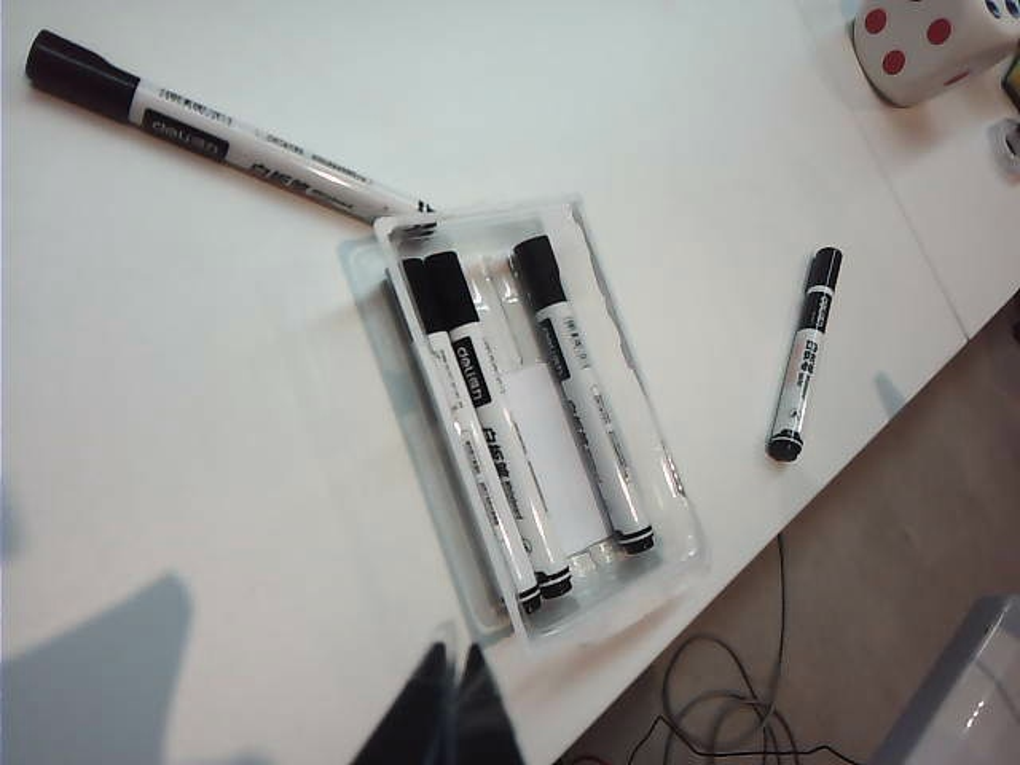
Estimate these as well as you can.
At full length, the marker at (585, 402) measures close to 14.1 centimetres.
A grasp on the marker at (585, 402) requires a jaw opening of about 1.7 centimetres.
The distance from the camera to the marker at (585, 402) comes out to 30.8 centimetres.
